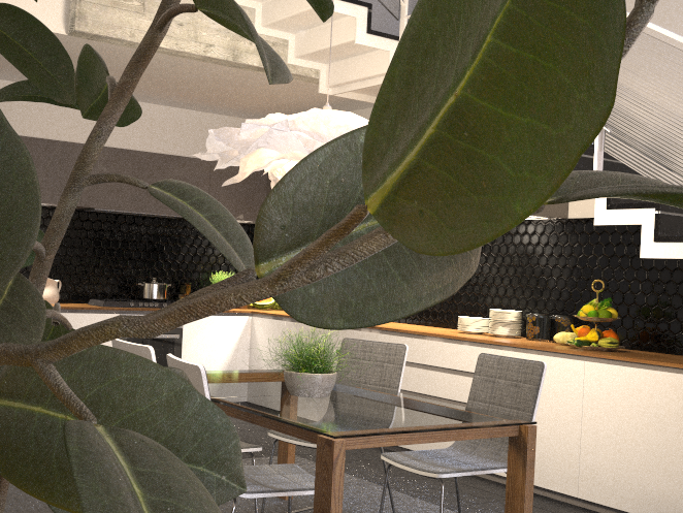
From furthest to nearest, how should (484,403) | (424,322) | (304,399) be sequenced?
1. (424,322)
2. (484,403)
3. (304,399)

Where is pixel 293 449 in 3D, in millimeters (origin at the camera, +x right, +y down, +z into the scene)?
(-264, 1062, 4999)

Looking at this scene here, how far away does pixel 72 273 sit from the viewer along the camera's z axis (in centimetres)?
787

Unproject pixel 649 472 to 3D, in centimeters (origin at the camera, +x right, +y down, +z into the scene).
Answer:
(163, 114, 489)

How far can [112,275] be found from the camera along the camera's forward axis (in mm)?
8088

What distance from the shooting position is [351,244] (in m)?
0.45

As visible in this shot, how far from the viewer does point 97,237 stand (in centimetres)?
799

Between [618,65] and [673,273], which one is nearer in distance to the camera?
[618,65]

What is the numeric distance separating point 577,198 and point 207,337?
770cm

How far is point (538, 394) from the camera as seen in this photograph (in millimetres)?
4063

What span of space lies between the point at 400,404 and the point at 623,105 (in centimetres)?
201

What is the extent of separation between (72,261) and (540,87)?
26.0 ft

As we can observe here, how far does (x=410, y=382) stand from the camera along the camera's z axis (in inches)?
254

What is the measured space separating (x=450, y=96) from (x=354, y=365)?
179 inches

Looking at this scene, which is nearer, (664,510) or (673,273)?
(664,510)

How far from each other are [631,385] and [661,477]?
50 cm

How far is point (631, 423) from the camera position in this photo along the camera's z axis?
4.99m

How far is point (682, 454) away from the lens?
4743mm

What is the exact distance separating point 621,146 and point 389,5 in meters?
2.09

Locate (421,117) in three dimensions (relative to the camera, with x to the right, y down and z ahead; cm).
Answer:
(3, -6, 39)

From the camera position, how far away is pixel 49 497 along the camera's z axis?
0.54 meters

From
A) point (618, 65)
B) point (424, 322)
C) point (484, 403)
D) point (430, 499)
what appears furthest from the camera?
point (424, 322)

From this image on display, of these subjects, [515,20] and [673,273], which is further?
[673,273]
